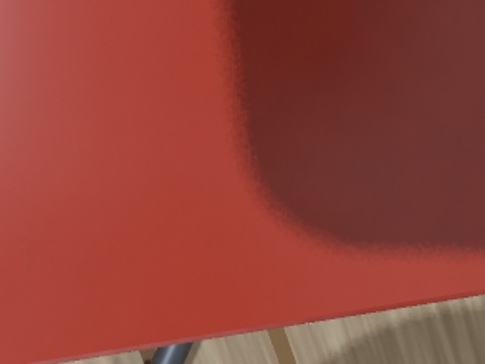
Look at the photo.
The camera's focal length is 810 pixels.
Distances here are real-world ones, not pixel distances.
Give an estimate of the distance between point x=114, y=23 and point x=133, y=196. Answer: Close to 0.7 cm.
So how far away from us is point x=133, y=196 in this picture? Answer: Its depth is about 3.3 cm.
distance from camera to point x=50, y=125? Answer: 3.2 cm from the camera.
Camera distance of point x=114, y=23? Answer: That's 3.1 cm.
